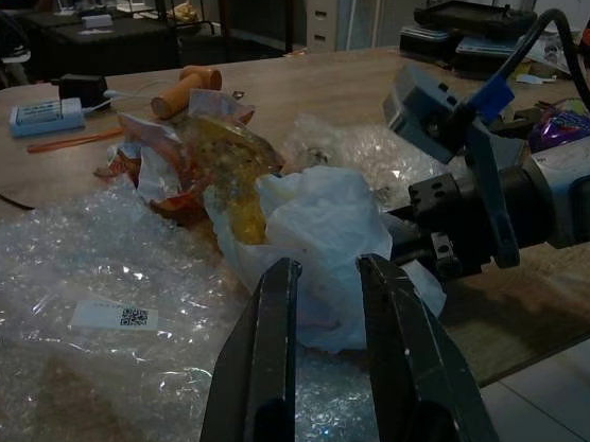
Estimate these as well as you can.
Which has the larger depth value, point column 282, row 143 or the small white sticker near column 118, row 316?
point column 282, row 143
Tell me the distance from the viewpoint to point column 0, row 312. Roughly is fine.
229 mm
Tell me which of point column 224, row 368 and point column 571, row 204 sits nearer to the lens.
point column 224, row 368
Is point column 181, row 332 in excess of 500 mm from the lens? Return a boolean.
false
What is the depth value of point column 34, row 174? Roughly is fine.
435 mm
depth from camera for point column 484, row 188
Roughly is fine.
224 mm
